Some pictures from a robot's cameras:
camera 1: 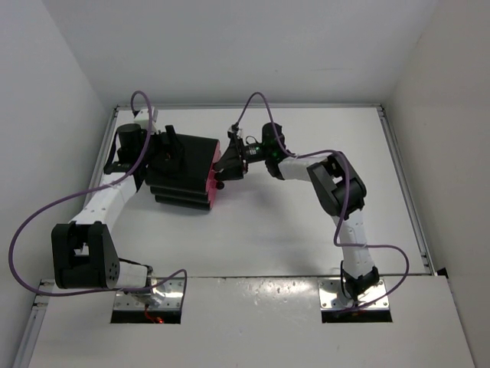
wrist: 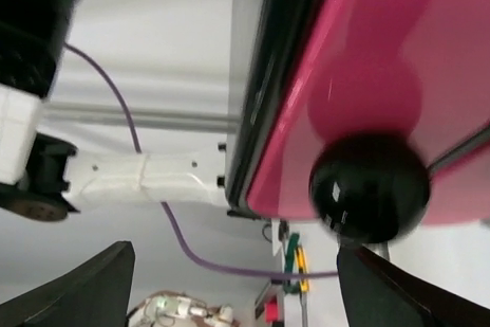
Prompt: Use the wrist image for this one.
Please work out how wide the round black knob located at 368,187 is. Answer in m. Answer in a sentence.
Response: The breadth of the round black knob located at 368,187 is about 0.029 m.

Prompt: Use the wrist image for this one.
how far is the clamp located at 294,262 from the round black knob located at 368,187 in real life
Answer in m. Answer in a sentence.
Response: The estimated distance from the clamp located at 294,262 to the round black knob located at 368,187 is 0.724 m.

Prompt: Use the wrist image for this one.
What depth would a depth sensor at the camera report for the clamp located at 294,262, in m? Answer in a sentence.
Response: From the lens, the clamp located at 294,262 is about 0.802 m away.

